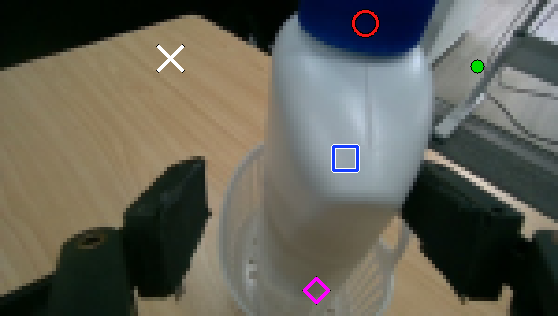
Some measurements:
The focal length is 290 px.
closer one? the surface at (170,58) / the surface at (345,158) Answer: The surface at (345,158).
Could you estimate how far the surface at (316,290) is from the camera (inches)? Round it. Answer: 5 inches.
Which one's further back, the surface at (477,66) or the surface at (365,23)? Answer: The surface at (477,66).
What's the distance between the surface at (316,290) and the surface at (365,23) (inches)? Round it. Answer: 5 inches.
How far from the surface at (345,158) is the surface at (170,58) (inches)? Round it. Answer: 18 inches.
